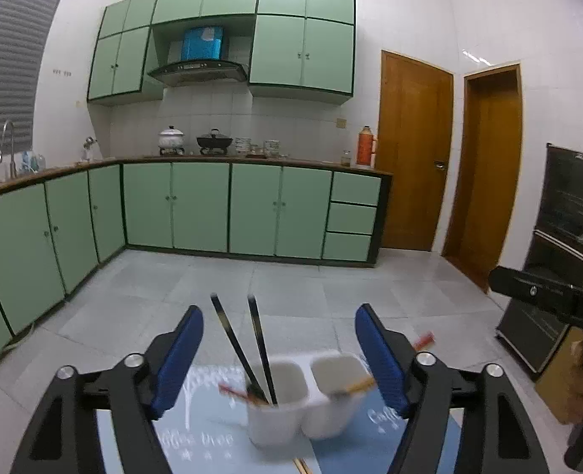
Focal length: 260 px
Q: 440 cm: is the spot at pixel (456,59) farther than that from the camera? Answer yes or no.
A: no
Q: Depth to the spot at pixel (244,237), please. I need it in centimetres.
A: about 195 cm
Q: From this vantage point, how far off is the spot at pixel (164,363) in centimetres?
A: about 8 cm
